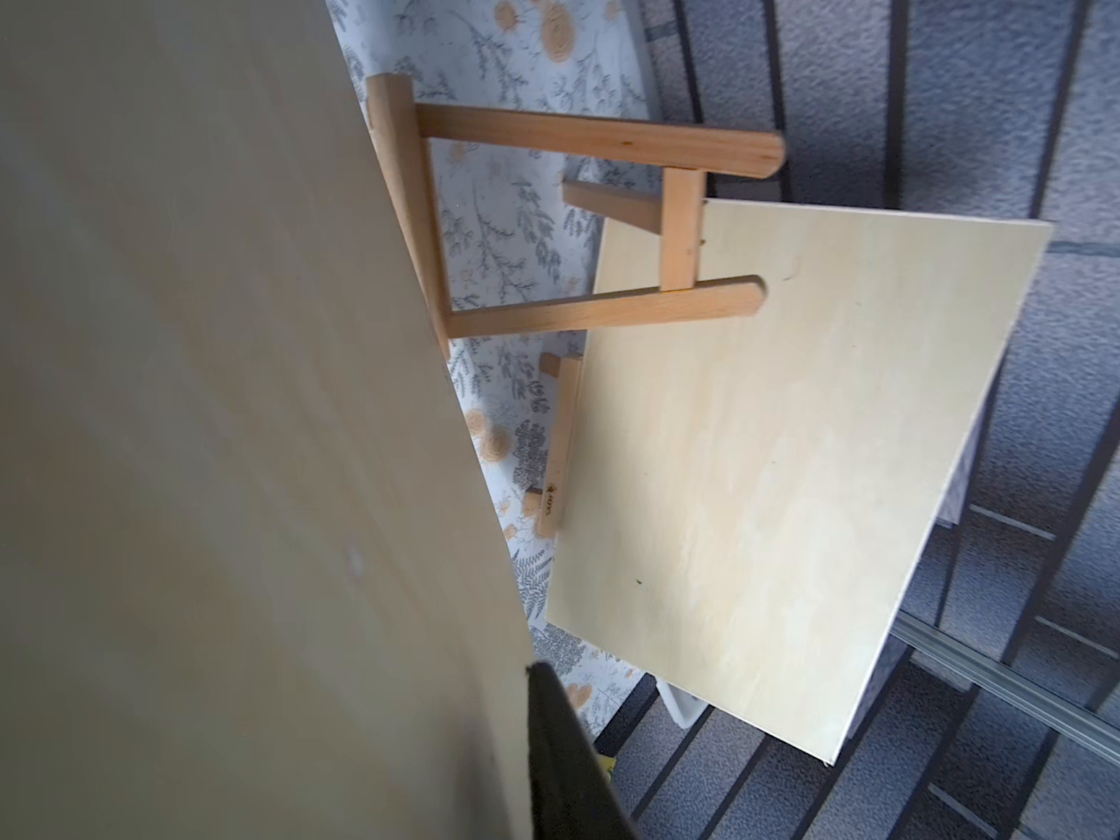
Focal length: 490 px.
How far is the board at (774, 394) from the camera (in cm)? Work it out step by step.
Real span: about 43.9 cm
Edge pixels: (659, 676), (850, 209)
Span in pixels = sqrt((850 - 659)^2 + (676 - 209)^2) = 505 px
Depth = focal length * real span / span in pixels = 490 * 43.9 / 505 = 42.6 cm
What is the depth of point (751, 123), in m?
0.48
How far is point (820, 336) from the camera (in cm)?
38.6
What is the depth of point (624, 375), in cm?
47.1
